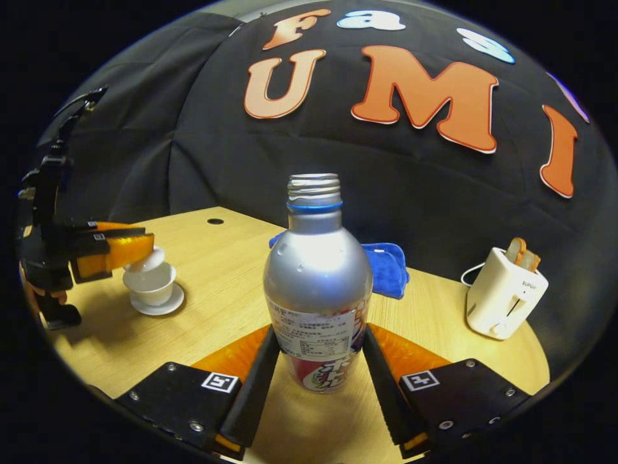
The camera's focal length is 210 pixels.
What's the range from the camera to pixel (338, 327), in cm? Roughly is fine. Estimated at 9 cm.
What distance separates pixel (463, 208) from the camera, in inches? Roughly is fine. Around 17 in.
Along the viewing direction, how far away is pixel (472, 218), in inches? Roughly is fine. That's 16 in.
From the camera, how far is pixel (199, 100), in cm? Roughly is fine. 65 cm, roughly.
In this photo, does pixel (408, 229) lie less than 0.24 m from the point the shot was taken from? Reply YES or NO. NO
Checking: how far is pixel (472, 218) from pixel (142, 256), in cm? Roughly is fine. About 67 cm, straight-line.
